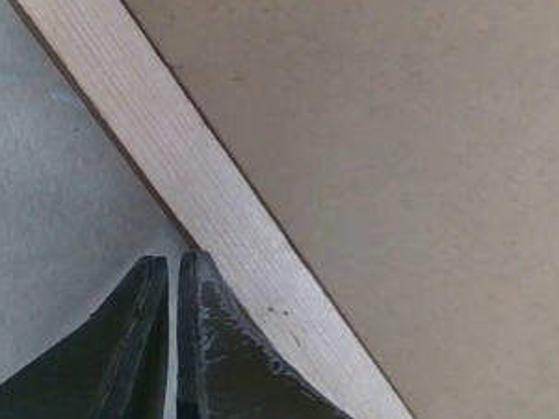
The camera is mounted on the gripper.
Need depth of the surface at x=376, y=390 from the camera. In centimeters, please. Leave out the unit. 17.7
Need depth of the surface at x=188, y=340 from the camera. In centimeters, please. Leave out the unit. 10.1
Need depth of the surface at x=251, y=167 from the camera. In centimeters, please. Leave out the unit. 16.4
